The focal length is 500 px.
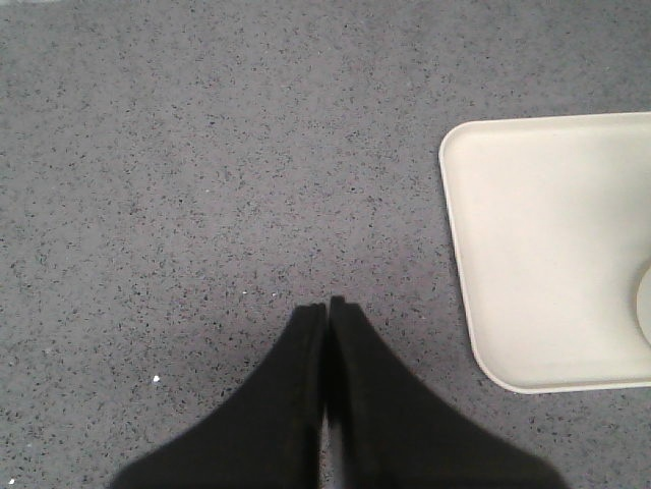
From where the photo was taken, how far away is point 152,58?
1.562 feet

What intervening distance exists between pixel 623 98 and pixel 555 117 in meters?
0.079

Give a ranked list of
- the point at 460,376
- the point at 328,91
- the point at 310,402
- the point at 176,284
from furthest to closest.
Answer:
1. the point at 328,91
2. the point at 176,284
3. the point at 460,376
4. the point at 310,402

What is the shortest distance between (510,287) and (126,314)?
291 mm

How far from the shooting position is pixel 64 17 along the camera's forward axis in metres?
0.497

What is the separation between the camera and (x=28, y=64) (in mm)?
473

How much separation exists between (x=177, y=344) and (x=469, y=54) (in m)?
0.366

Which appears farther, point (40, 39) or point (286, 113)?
point (40, 39)

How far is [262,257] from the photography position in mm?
396

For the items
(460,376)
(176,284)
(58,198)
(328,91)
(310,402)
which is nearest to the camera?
(310,402)

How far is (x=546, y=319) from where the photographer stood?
1.224 ft

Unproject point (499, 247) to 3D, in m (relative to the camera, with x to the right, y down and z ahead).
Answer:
(0.138, 0.020, 0.396)

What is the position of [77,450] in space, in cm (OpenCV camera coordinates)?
(-16.8, 15.5, 34.1)

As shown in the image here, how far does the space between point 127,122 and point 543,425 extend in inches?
16.16

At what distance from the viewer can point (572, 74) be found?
18.36 inches

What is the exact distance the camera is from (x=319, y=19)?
49.5 cm

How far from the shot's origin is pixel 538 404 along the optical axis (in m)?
0.351

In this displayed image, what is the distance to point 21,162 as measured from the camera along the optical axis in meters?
0.431

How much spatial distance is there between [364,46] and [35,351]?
1.248ft

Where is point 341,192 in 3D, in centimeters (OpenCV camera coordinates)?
(1.3, -2.5, 41.9)

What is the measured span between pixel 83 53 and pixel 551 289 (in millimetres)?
464

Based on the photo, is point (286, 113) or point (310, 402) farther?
point (286, 113)

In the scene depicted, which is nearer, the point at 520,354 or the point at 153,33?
the point at 520,354
